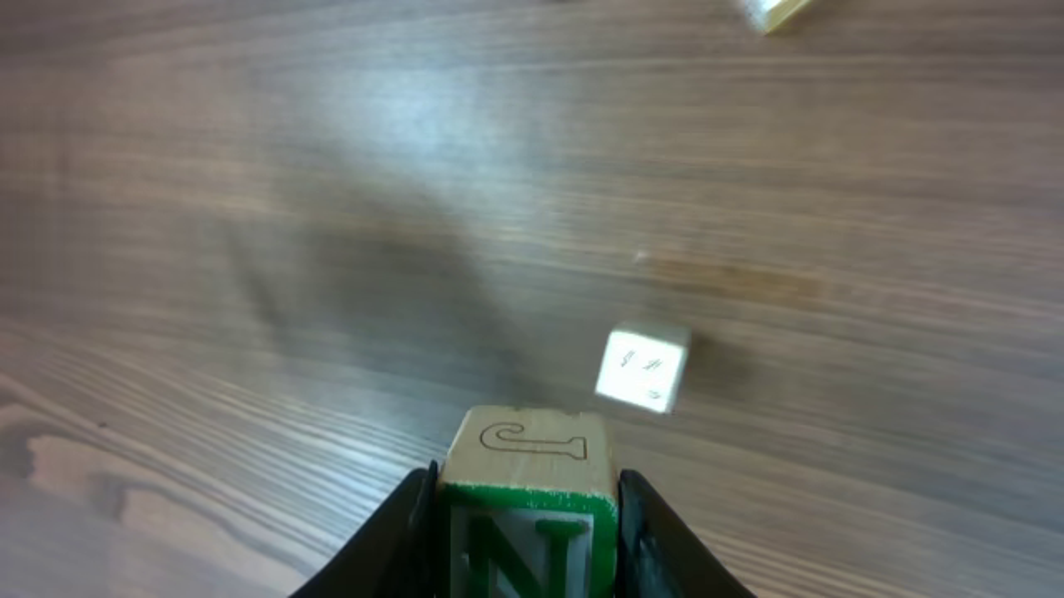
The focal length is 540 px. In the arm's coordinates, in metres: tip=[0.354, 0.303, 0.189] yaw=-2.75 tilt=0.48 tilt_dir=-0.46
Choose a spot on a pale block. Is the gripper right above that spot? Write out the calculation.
Pale block: at (644, 359)
Where the gripper would land: (525, 495)
Offset right in the picture: about 0.003 m
Offset up in the picture: about -0.001 m
Picture right, in the arm's axes = (cos(yaw), sin(yaw)) = (cos(-2.75), sin(-2.75)) = (-0.924, -0.382)
Picture up, in the arm's axes = (-sin(yaw), cos(yaw)) = (0.382, -0.924)
Move = offset right * picture right + offset up * picture up = 0.003 * (-0.924, -0.382) + (-0.001) * (0.382, -0.924) = (-0.003, 0.000) m
Goal = tip + move = (0.354, 0.303) + (-0.003, 0.000) = (0.351, 0.303) m
Length of the move = sqrt((-0.003)^2 + 0.000^2) = 0.003 m
Lined up (within 0.02 m)? 0.003 < 0.02, so yes
